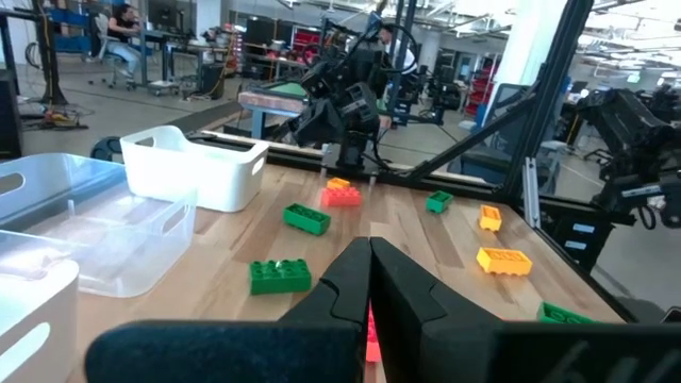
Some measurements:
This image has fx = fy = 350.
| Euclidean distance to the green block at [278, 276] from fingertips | 27.4 cm |
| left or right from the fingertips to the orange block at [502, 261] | right |
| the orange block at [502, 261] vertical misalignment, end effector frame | down by 18.9 cm |
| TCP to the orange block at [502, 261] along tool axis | 31.2 cm |
